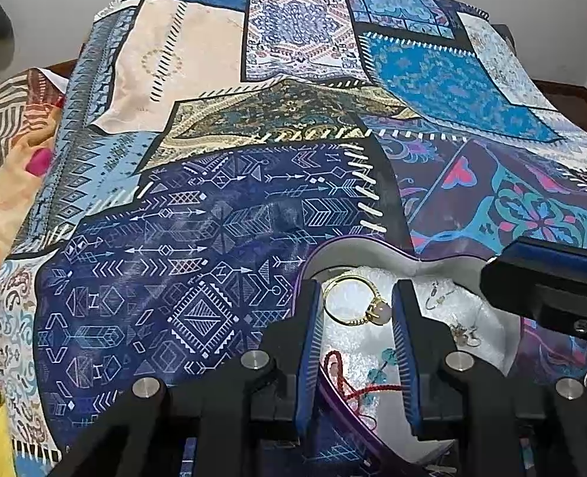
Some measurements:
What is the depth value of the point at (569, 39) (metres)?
1.274 m
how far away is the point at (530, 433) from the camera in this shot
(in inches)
2.3 in
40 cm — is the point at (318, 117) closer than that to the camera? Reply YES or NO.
YES
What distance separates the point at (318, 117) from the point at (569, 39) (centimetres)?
196.7 cm
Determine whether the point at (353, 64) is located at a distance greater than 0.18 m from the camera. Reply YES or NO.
YES
